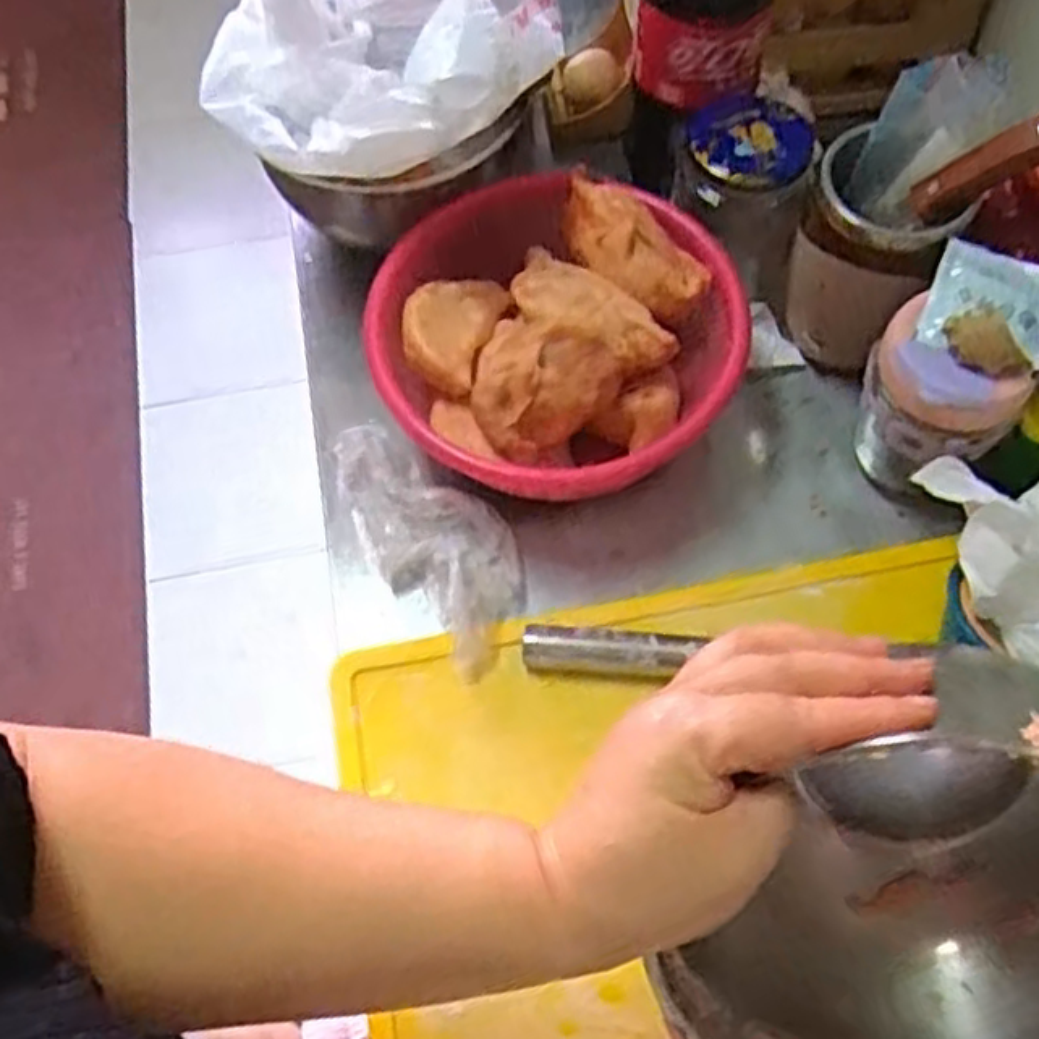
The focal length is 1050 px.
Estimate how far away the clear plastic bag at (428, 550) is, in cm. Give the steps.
Opposite edges: (340, 434), (503, 620)
Physical size ≈ 14.6 cm
Size in the image = √((503 − 340)² + (620 − 434)²) = 247 px
Distance = focal length × physical size / size in the image = 1050 × 14.6 / 247 = 62.1 cm
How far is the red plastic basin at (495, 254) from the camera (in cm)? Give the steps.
Opposite edges: (362, 336), (751, 336)
Physical size ≈ 23.2 cm
Size in the image = 751 − 362 = 389 px
Distance = focal length × physical size / size in the image = 1050 × 23.2 / 389 = 62.6 cm
